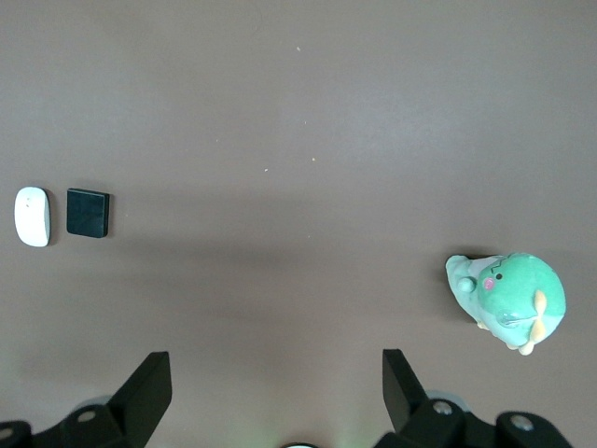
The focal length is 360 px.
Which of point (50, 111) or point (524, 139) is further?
point (50, 111)

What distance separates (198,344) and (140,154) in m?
0.373

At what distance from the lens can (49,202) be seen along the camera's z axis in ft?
2.206

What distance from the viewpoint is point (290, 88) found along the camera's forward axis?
59.3 centimetres

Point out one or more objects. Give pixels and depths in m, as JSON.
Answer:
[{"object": "mouse", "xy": [33, 217], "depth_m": 0.665}, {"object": "phone", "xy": [88, 213], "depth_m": 0.650}]

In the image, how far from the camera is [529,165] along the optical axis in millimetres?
580

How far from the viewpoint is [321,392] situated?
2.280 feet

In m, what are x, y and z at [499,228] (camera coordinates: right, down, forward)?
(0.335, 0.005, 0.604)

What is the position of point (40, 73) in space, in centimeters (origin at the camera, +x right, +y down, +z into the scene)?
(-45.6, -26.7, 62.7)

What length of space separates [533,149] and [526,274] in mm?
238

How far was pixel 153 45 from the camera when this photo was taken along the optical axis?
1.971 ft

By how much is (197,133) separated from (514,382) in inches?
28.52

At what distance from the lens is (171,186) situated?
2.112 feet

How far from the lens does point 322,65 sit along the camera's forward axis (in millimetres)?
581

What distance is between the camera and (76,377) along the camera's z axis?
0.742m

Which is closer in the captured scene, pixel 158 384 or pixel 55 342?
pixel 158 384

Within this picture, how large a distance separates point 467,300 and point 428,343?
14.7 cm

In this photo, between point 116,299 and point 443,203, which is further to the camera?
point 116,299
